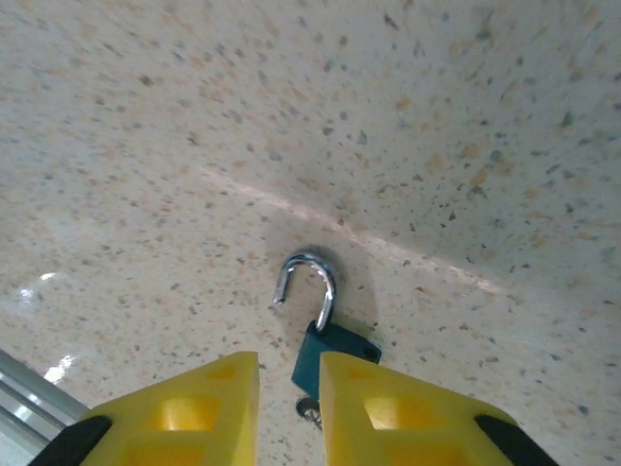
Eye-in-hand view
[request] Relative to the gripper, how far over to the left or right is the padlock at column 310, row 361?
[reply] right by 0.3 inches
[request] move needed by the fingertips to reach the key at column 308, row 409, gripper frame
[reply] right by 0.3 inches / down by 2.3 inches / forward by 1.4 inches
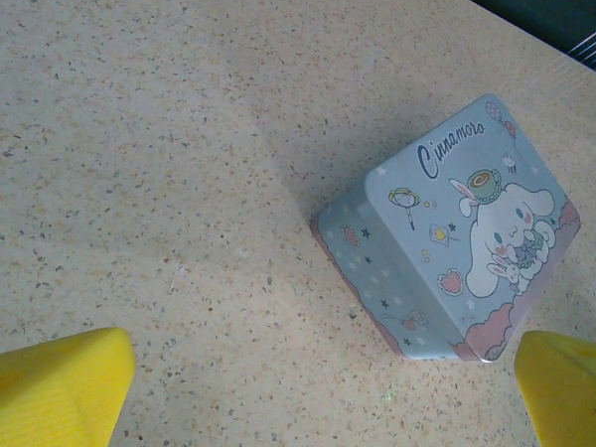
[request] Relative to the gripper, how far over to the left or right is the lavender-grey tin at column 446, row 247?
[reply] right by 2.8 inches
